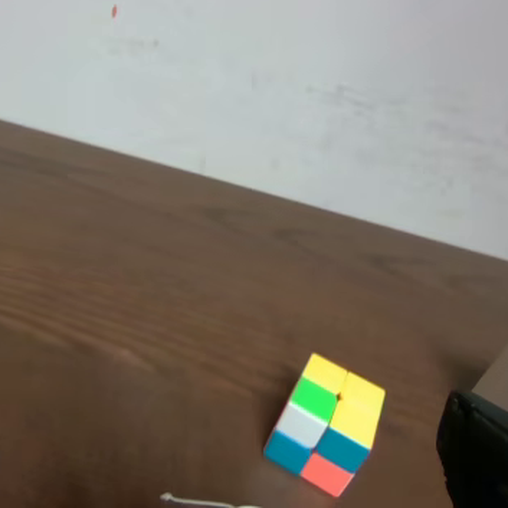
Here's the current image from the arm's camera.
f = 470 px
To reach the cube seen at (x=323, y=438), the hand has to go right.
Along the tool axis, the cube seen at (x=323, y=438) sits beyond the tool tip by 115 millimetres.
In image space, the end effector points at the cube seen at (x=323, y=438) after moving down.
